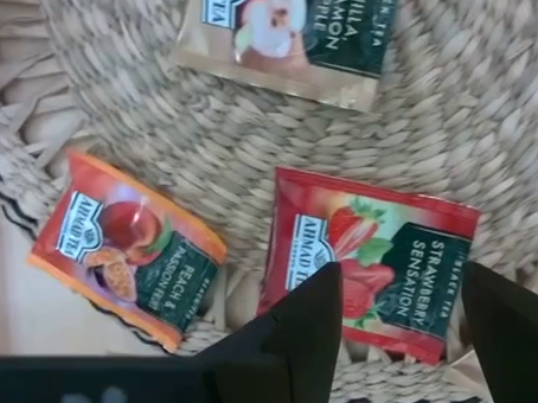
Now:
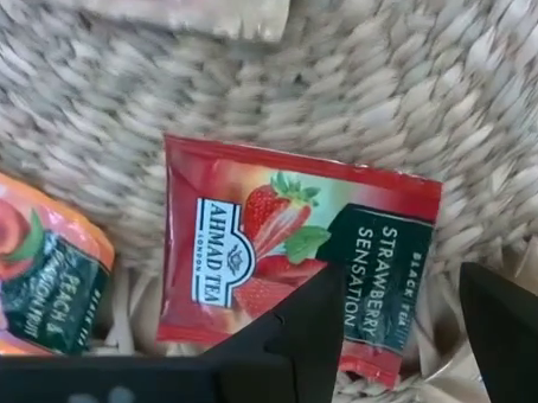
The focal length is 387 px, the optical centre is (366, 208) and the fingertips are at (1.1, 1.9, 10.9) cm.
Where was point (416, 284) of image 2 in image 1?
[456, 285]
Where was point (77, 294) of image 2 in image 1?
[191, 280]
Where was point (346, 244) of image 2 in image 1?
[404, 253]
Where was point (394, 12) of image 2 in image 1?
[447, 93]
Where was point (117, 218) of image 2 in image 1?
[224, 226]
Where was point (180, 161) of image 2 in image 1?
[285, 186]
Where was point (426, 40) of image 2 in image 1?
[469, 114]
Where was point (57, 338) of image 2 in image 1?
[170, 312]
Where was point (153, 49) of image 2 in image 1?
[268, 106]
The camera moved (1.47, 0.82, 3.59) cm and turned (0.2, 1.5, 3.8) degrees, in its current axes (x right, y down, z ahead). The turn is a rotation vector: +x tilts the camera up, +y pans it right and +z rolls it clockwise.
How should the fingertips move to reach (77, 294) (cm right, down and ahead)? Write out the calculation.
In image 1: (191, 280)
Lens distortion: small
Without the rotation = (191, 280) rotated by (-0.2, -1.5, -3.8) degrees = (184, 294)
Disparity in x = 184 - 77 = 107 px
Pixels from centre = 184 - 366 = -182 px
Depth = (focal length · move right - pixels from centre · move ahead) / disparity = (387 · 1.47 - (-182) · 3.59) / 107 = (568.89 - (-653.38)) / 107 = 1222.27 / 107 = 11.4 cm
Right of the camera = (x - centre x) · depth / focal length = (77 - 366) · 11.4 / 387 = -8.5 cm
Down from the camera = (y - centre y) · depth / focal length = (294 - 208) · 11.4 / 387 = 2.5 cm
From the fingertips = (right, down, depth) - fingertips = (-8.5, 2.5, 11.4) - (1.1, 1.9, 10.9) = (-9.6, 0.6, 0.5) cm
Between the fingers? no
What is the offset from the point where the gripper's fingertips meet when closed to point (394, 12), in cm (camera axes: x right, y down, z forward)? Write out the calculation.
In image 1: (447, 93)
Lens distortion: small
Without the rotation = (447, 93) rotated by (-0.2, -1.5, -3.8) degrees = (429, 90)
Disparity in y = 90 - 12 = 78 px
Pixels from centre = 90 - 208 = -118 px
Depth = (focal length · move down - pixels from centre · move ahead) / disparity = (387 · 0.82 - (-118) · 3.59) / 78 = (317.34 - (-423.62)) / 78 = 740.96 / 78 = 9.5 cm
Right of the camera = (x - centre x) · depth / focal length = (394 - 366) · 9.5 / 387 = 0.7 cm
Down from the camera = (y - centre y) · depth / focal length = (12 - 208) · 9.5 / 387 = -4.8 cm
From the fingertips = (right, down, depth) - fingertips = (0.7, -4.8, 9.5) - (1.1, 1.9, 10.9) = (-0.4, -6.7, -1.4) cm
Between the fingers? no
